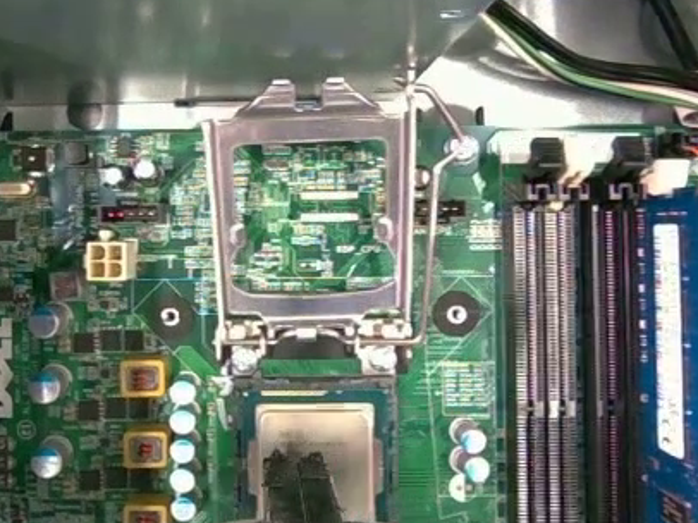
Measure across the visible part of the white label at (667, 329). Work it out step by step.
Real size ≈ 5.4 cm
Edges: (665, 224), (671, 454)
Size in pixels = √((671 − 665)² + (454 − 224)²) = 230 px
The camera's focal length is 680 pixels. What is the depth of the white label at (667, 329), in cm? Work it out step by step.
Distance from the camera = focal length × real size / size in pixels = 680 × 5.4 / 230 = 16.0 cm
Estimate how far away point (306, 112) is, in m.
0.15
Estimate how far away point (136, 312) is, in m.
0.18
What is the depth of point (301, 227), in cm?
18.1
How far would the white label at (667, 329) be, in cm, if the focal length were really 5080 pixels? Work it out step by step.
Distance from the camera = focal length × real size / size in pixels = 5080 × 5.4 / 230 = 119.3 cm
